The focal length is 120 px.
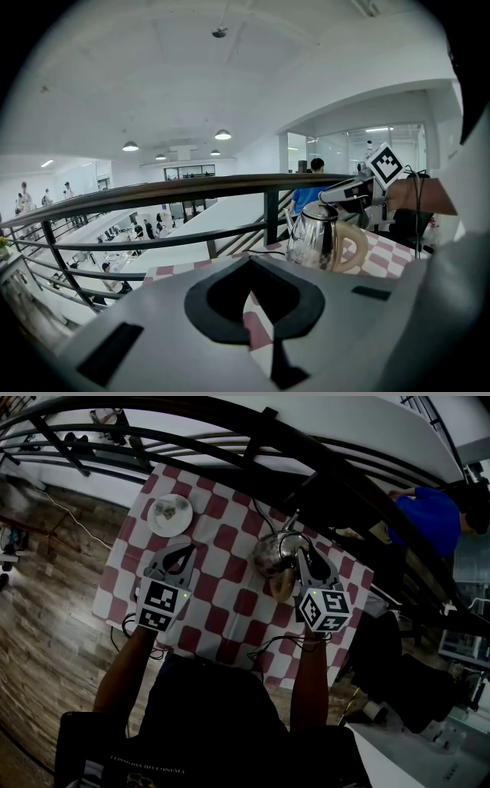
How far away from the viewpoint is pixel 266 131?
3.150 m

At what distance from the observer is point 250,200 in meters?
2.143

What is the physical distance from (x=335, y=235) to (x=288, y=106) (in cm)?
290.3

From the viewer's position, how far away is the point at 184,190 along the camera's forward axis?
1.192ft

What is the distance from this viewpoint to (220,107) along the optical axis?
304.5 centimetres

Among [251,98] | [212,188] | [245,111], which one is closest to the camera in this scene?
[212,188]

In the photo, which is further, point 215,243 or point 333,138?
point 333,138

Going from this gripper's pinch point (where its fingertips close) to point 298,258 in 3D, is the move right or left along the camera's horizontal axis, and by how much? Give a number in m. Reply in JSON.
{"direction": "right", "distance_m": 0.126}

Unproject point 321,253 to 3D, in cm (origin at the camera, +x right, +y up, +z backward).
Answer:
(18.0, -13.3, -23.6)

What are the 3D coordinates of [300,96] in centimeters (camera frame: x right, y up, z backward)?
(104.5, 197.8, -170.3)

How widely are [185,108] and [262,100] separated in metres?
2.357

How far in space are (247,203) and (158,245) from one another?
1.788 metres

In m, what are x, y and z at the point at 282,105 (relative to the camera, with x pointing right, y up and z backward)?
(0.823, 2.171, -2.210)

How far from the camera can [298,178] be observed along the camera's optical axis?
529mm

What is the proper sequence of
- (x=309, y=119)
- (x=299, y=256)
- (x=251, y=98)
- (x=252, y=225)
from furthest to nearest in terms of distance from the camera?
(x=251, y=98), (x=309, y=119), (x=252, y=225), (x=299, y=256)

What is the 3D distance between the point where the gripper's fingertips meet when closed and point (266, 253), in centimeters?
33.6

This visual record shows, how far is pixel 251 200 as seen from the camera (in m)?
2.150

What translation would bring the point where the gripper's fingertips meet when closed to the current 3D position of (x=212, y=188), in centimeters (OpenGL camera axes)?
(-12.9, 8.6, -28.7)

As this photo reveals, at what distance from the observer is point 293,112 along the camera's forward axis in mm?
2043

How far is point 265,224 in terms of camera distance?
0.537 metres

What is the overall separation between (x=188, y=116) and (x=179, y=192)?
4.398m

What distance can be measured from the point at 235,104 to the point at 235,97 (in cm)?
32.1

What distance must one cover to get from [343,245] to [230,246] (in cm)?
195.3

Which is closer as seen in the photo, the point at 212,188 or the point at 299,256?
the point at 299,256

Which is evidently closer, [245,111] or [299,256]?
[299,256]

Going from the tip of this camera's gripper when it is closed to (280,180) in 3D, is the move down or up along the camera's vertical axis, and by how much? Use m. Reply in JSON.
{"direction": "up", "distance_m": 0.131}

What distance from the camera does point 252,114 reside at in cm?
340.7
